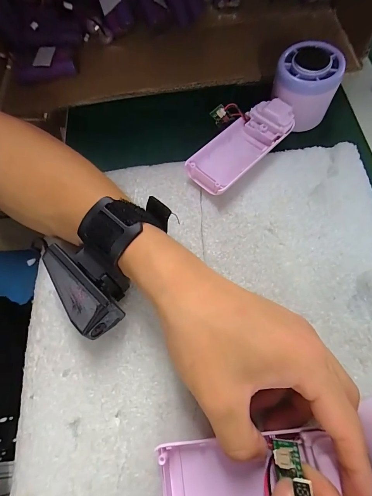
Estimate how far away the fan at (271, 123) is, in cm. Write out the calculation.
Opposite edges: (337, 49), (208, 193)
Physical span: about 17.2 cm
Apparent span = sqrt((337 - 208)^2 + (193 - 49)^2) = 193 px
Focal length: about 290 px
Depth = focal length * physical span / apparent span = 290 * 17.2 / 193 = 25.8 cm
